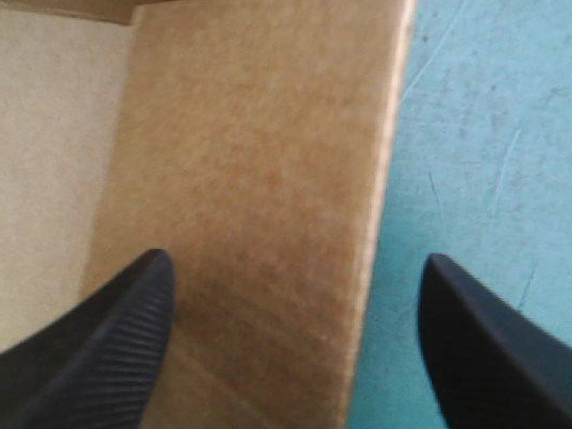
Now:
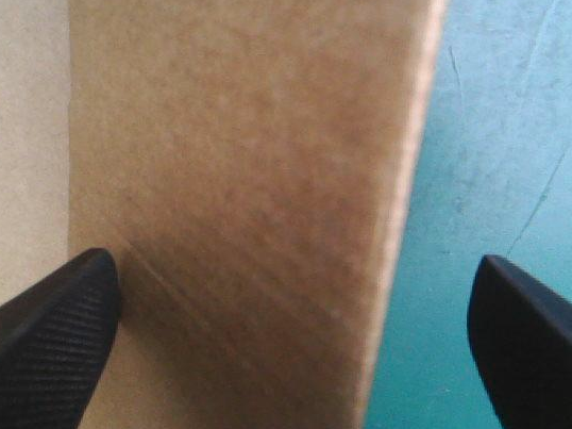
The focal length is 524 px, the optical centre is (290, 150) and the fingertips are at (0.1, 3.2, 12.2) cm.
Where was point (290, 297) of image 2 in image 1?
[289, 331]
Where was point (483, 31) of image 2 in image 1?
[456, 161]
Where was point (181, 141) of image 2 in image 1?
[204, 217]
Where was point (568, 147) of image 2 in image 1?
[536, 265]
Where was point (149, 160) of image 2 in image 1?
[172, 237]
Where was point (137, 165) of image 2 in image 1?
[160, 244]
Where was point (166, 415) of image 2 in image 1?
out of view
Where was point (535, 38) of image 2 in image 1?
[500, 169]
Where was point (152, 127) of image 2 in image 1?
[179, 209]
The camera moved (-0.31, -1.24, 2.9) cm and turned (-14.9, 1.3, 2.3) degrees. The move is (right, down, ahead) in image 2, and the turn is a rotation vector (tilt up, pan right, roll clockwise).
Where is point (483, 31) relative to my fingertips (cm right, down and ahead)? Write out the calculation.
Same point in image 1: (456, 161)
Lens distortion: small
With the camera's turn undone = (456, 161) rotated by (14.9, -1.3, -2.3) degrees = (445, 16)
Disparity in x = 445 - 483 = -38 px
Pixels from centre = 445 - 290 = 155 px
Depth = (focal length * move right - pixels from centre * move ahead) / disparity = (524 * (-0.31) - 155 * 2.9) / (-38) = (-162.44 - 449.5) / (-38) = -611.94 / (-38) = 16.1 cm
Right of the camera = (x - centre x) * depth / focal length = (483 - 290) * 16.1 / 524 = 5.9 cm
Down from the camera = (y - centre y) * depth / focal length = (31 - 150) * 16.1 / 524 = -3.7 cm
From the fingertips = (right, down, depth) - fingertips = (5.9, -3.7, 16.1) - (0.1, 3.2, 12.2) = (5.8, -6.9, 3.9) cm
Would closing now pinch that exact spot? no
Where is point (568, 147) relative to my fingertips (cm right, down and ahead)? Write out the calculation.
Same point in image 1: (536, 265)
Lens distortion: small
With the camera's turn undone = (536, 265) rotated by (14.9, -1.3, -2.3) degrees = (518, 117)
Disparity in x = 518 - 568 = -50 px
Pixels from centre = 518 - 290 = 228 px
Depth = (focal length * move right - pixels from centre * move ahead) / disparity = (524 * (-0.31) - 228 * 2.9) / (-50) = (-162.44 - 661.2) / (-50) = -823.64 / (-50) = 16.5 cm
Right of the camera = (x - centre x) * depth / focal length = (568 - 290) * 16.5 / 524 = 8.8 cm
Down from the camera = (y - centre y) * depth / focal length = (147 - 150) * 16.5 / 524 = -0.1 cm
From the fingertips = (right, down, depth) - fingertips = (8.8, -0.1, 16.5) - (0.1, 3.2, 12.2) = (8.7, -3.3, 4.3) cm
Would closing now pinch that exact spot? no
